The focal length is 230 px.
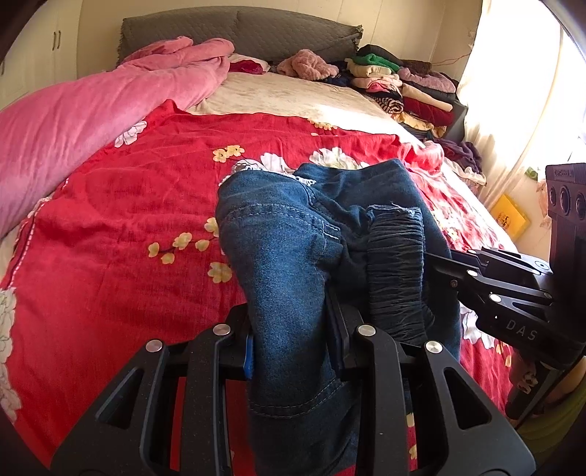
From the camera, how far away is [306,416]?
0.227 ft

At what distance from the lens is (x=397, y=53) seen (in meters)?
1.284

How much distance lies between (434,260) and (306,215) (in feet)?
0.269

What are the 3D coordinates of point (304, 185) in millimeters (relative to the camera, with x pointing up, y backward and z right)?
(32, -149, 8)

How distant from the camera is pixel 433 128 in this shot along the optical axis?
140.5cm

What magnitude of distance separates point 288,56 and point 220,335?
196.0cm

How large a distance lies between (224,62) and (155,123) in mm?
992

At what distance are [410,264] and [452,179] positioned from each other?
59.7 cm

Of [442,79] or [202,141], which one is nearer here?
[202,141]

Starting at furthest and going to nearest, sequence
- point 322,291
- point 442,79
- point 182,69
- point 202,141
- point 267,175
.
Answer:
point 442,79
point 182,69
point 202,141
point 267,175
point 322,291

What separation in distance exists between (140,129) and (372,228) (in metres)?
0.491

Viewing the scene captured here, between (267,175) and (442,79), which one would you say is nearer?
(267,175)

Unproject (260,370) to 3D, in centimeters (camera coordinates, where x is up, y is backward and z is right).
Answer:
(-5.1, -7.3, -1.2)

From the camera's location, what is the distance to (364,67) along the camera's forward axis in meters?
1.290

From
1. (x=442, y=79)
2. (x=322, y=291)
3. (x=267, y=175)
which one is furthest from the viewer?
(x=442, y=79)

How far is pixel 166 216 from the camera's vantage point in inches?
8.84

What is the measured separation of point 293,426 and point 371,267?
0.086 metres

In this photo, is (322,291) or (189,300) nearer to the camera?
(322,291)

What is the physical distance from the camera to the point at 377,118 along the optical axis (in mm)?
848

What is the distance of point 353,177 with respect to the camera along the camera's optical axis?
0.617 feet

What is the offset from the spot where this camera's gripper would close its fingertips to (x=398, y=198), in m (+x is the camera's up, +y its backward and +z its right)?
(0.062, -0.028, 0.081)

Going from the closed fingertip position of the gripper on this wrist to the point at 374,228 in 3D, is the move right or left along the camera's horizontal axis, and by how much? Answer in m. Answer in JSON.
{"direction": "right", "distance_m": 0.046}

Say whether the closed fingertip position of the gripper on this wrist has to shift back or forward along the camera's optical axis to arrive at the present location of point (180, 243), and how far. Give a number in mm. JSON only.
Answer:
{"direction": "forward", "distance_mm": 78}

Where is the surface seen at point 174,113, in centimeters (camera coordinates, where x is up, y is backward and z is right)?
(29.0, -43.4, -28.5)

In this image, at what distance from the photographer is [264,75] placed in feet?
3.943

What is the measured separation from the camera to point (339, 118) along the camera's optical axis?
68.1 cm

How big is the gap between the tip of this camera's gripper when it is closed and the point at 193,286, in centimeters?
10.2
